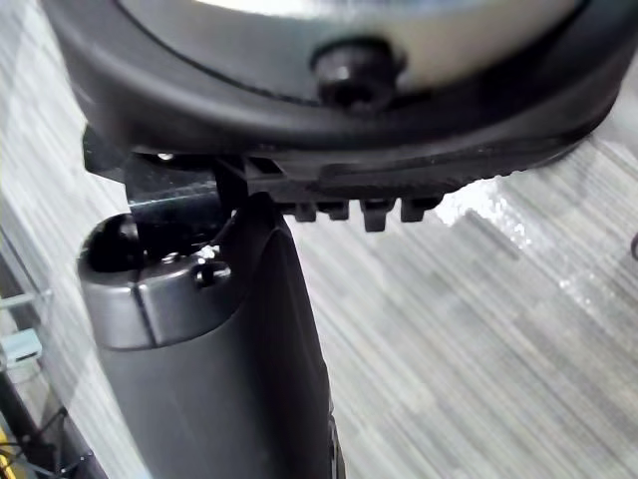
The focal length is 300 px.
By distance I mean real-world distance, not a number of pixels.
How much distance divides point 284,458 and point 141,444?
0.032 m

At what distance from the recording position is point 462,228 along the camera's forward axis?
63.5 centimetres

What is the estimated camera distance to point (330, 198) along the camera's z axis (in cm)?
8.7

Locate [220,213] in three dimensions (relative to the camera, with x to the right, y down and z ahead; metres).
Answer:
(-0.022, -0.006, 0.062)

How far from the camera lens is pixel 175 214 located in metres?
0.062

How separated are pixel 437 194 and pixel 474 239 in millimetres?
610

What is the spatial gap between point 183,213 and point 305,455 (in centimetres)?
6.5

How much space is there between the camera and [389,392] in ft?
2.424

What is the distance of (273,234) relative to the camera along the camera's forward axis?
7.3 cm

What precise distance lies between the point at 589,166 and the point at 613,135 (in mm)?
60

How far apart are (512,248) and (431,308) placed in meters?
0.208

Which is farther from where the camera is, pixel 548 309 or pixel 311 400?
pixel 548 309

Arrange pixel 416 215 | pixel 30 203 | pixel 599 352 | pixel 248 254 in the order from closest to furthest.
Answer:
pixel 248 254 → pixel 416 215 → pixel 599 352 → pixel 30 203

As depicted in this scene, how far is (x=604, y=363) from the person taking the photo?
1.846ft

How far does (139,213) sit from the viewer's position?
63 mm

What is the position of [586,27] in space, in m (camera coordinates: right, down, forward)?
(0.039, -0.032, 0.043)

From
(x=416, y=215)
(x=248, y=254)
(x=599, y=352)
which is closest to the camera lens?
(x=248, y=254)

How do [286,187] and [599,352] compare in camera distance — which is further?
[599,352]

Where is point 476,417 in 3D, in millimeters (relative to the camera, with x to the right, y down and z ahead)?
(332, 382, 663)

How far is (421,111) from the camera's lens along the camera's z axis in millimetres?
52

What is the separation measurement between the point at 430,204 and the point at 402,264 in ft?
2.015

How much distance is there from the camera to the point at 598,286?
0.555m

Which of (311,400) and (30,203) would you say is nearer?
(311,400)
